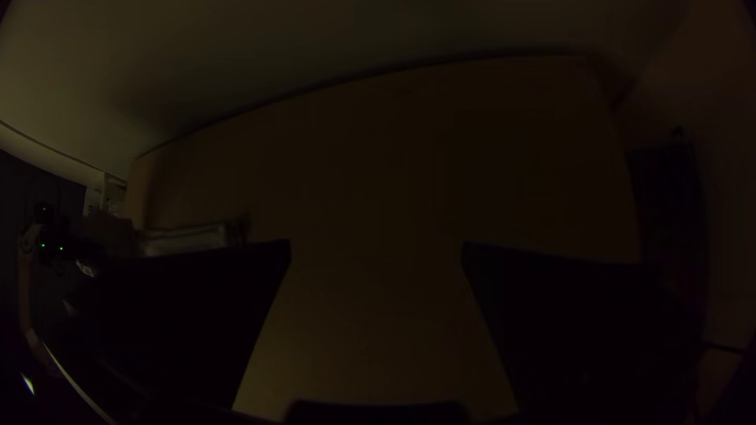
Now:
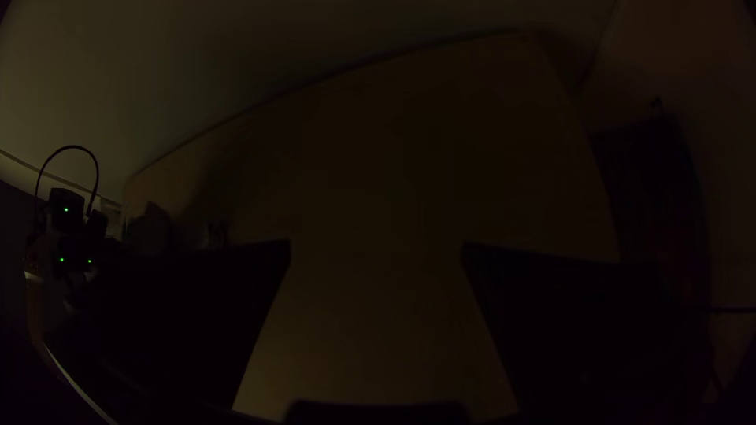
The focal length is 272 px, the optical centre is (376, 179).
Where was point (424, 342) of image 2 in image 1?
[454, 368]
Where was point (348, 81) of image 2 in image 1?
[395, 82]
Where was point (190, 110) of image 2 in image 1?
[209, 93]
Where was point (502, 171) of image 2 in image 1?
[551, 206]
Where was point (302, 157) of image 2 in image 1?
[338, 162]
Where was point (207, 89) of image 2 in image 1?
[231, 73]
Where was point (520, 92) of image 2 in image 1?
[576, 122]
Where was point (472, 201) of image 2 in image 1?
[520, 234]
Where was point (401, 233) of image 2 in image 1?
[445, 260]
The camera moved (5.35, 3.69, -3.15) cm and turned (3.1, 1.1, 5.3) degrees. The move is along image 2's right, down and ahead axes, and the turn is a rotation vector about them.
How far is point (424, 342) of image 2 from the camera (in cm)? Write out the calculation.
Match in image 1: (454, 368)
Lens distortion: too large to triangulate
Depth by eye ≈ 28.0 cm
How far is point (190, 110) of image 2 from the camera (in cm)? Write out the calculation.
Match in image 1: (209, 93)
Lens distortion: too large to triangulate
Depth by eye ≈ 47.6 cm
